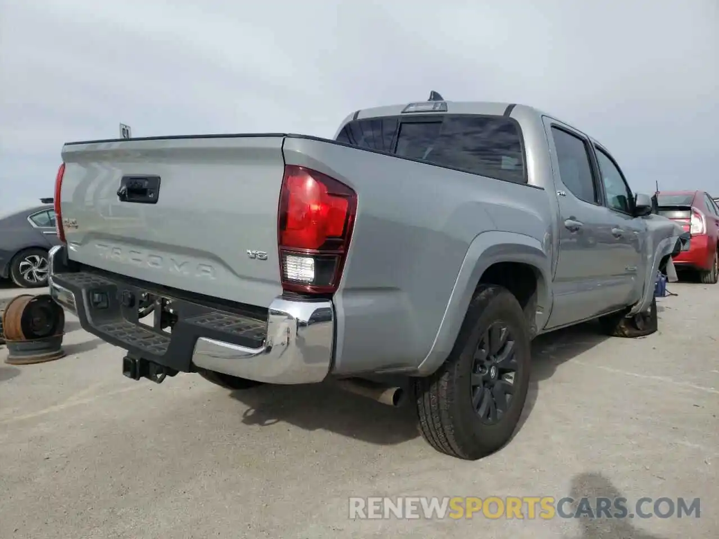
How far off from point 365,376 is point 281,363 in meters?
0.50

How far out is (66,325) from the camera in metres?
5.91

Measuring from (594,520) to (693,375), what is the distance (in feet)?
8.41

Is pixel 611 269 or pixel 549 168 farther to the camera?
pixel 611 269

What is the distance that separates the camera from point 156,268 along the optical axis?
8.07 feet

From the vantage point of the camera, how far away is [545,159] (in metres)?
3.39

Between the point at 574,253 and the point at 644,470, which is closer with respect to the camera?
the point at 644,470

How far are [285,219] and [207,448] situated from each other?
159cm

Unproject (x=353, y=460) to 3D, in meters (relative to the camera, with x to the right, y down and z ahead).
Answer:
(-0.03, 0.99, 2.79)

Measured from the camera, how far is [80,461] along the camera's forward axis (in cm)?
273

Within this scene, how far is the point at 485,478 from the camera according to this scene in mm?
2609

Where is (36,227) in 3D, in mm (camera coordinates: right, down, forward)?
(-5247, -680, 8766)

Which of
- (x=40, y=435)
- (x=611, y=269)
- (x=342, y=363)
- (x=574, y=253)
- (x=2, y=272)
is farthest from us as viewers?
(x=2, y=272)

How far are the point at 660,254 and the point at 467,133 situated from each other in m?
2.97

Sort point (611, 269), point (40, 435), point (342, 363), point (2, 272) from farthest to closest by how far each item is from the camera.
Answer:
1. point (2, 272)
2. point (611, 269)
3. point (40, 435)
4. point (342, 363)

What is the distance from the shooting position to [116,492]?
2455 mm

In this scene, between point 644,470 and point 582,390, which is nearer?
point 644,470

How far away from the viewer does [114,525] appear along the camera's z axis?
2.21m

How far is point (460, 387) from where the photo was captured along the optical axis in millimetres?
2535

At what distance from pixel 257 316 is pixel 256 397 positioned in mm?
1691

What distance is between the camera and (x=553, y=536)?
7.17 ft

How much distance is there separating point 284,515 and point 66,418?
5.87ft

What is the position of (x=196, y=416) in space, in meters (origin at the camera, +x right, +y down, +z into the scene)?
(-1.00, 0.91, 3.31)
